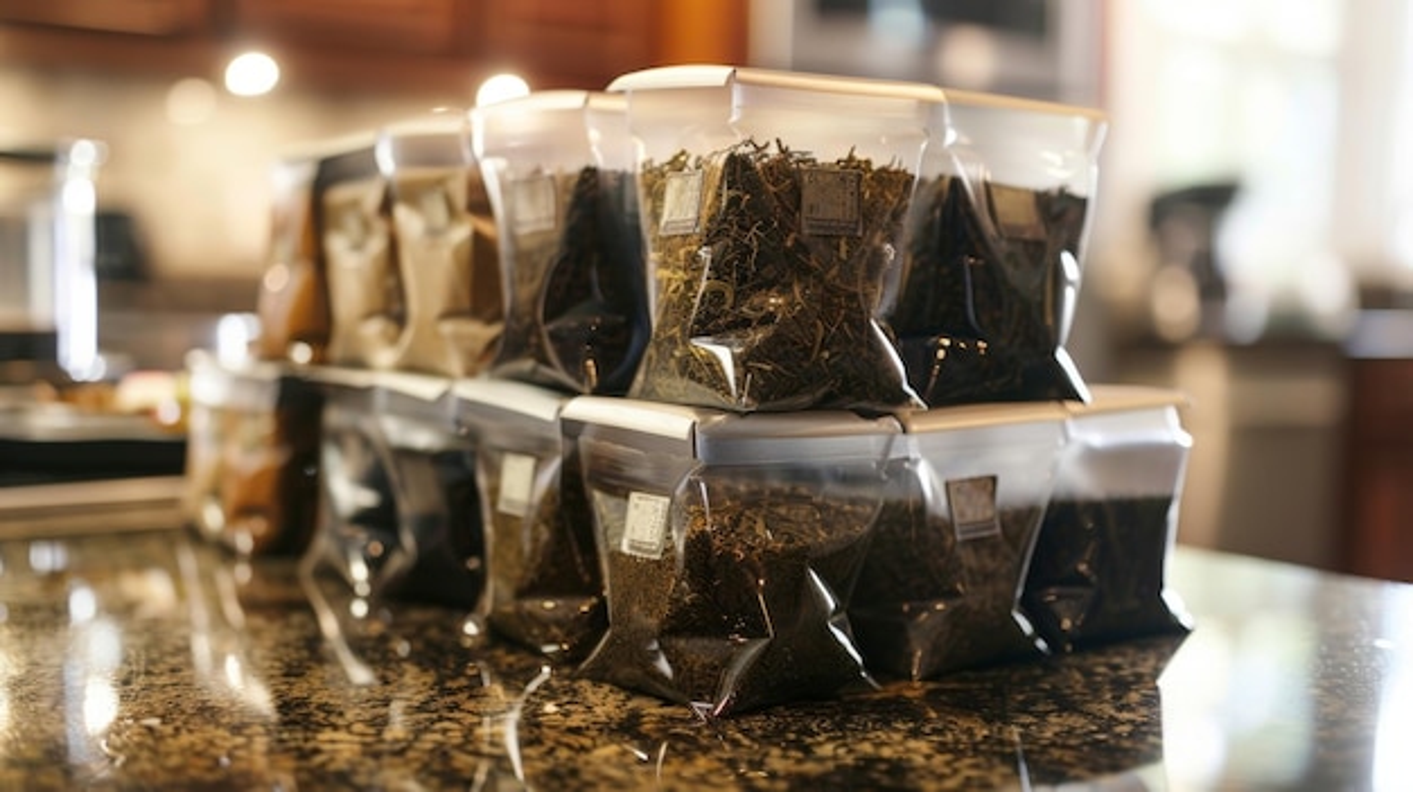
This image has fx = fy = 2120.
A string stretched from the clear plastic container located at x=773, y=233 to the dark herb contents located at x=730, y=590 would measure 12.7 centimeters.
The distance of the spot at pixel x=439, y=605 from the white container lid located at x=739, y=432 is about 25.5 centimeters.
In the real scene, the spot at pixel x=779, y=206 and the spot at pixel x=269, y=542 are separated by 42.8 centimeters, point to point.
Between the dark herb contents located at x=730, y=590 and the spot at pixel x=439, y=605, the one that comes first in depth is the dark herb contents located at x=730, y=590.
The clear plastic container located at x=773, y=233 is at a depth of 75.4 centimeters.
In camera coordinates, the white container lid located at x=739, y=432 has a depth of 73.5 centimeters.
The spot at pixel x=269, y=542 and the spot at pixel x=829, y=247 differ in depth, and the closer of them is the spot at pixel x=829, y=247.
